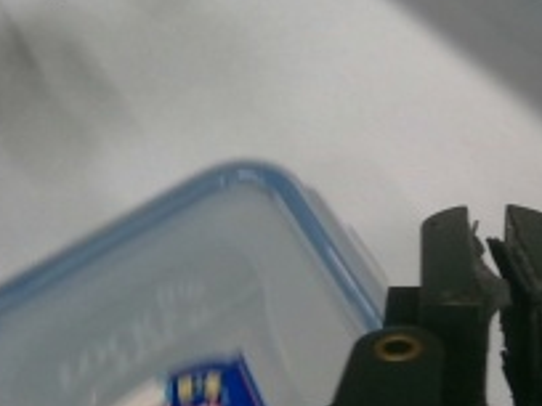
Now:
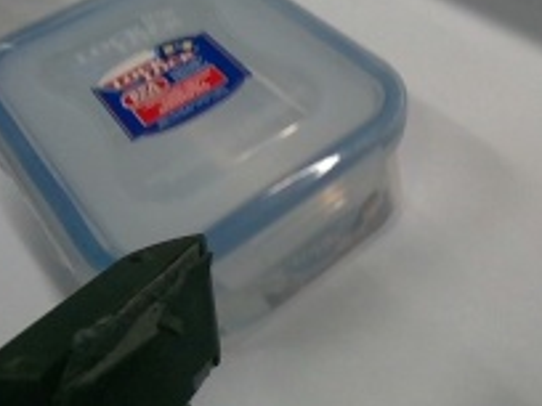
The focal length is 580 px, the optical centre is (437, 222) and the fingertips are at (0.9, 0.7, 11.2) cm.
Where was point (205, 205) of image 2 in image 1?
out of view
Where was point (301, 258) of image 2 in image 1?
out of view
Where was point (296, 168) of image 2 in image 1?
out of view
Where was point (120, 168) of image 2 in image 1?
out of view
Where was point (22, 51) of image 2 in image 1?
out of view
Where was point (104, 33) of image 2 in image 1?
[105, 325]
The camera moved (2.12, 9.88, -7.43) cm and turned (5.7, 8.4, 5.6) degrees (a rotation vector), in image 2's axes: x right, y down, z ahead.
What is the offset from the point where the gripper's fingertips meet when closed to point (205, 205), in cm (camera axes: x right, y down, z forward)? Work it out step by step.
Match in image 1: out of view, so can't triangulate
Depth by eye: about 13.7 cm
Right of the camera = (x - centre x) * depth / focal length = (205 - 437) * 13.7 / 580 = -5.5 cm
Down from the camera = (y - centre y) * depth / focal length = (205 - 222) * 13.7 / 580 = -0.4 cm
Offset = (right, down, depth) - fingertips = (-5.5, -0.4, 13.7) - (0.9, 0.7, 11.2) = (-6.4, -1.1, 2.5) cm
If I closed now, would that point be between the fingertips? no
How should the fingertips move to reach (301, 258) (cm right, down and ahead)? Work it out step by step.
Match in image 1: out of view, so can't triangulate
Depth by eye: about 18.1 cm
Right of the camera = (x - centre x) * depth / focal length = (301 - 437) * 18.1 / 580 = -4.2 cm
Down from the camera = (y - centre y) * depth / focal length = (258 - 222) * 18.1 / 580 = 1.1 cm
Offset = (right, down, depth) - fingertips = (-4.2, 1.1, 18.1) - (0.9, 0.7, 11.2) = (-5.1, 0.4, 6.9) cm
If I closed now, would that point be between the fingertips? no
